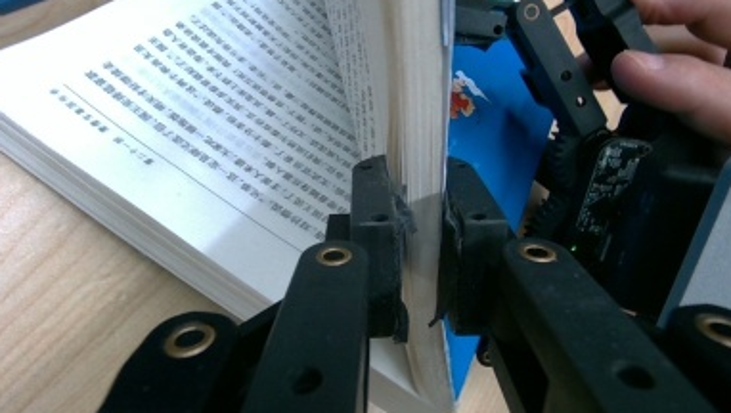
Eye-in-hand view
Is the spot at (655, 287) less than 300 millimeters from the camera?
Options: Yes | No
Yes
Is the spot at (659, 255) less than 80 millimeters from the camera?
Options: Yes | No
No
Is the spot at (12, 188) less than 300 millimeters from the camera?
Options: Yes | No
Yes
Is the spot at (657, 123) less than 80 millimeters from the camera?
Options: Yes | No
No
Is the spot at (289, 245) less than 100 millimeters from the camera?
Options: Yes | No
No
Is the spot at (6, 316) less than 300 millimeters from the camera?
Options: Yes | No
Yes
